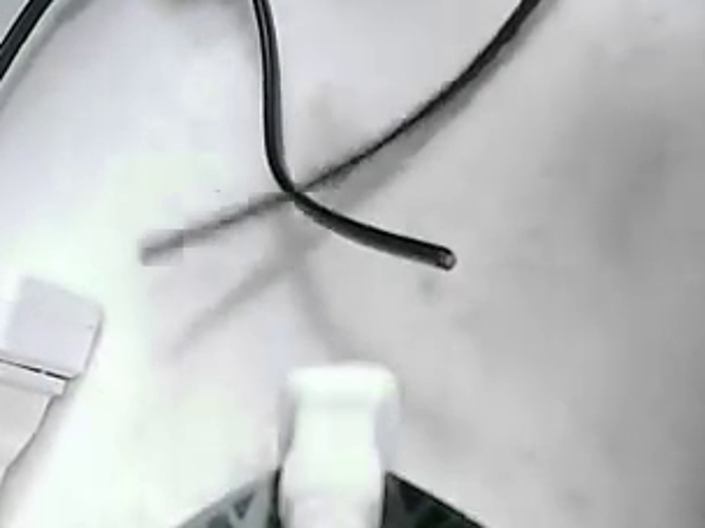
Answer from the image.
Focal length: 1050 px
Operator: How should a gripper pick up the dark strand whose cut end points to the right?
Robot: Grip it gently but firmly near its free end, and lift slowly so it doesn't snag on the other strand it crosses.
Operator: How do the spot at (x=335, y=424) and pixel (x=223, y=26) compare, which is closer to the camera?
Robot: the spot at (x=335, y=424)
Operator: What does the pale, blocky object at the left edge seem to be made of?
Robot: It seems to be made of smooth white plastic.
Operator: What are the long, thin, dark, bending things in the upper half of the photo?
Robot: Black cables or wires
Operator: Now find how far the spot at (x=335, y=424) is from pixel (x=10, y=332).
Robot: 113 mm
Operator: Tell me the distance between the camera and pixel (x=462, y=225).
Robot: 206 mm
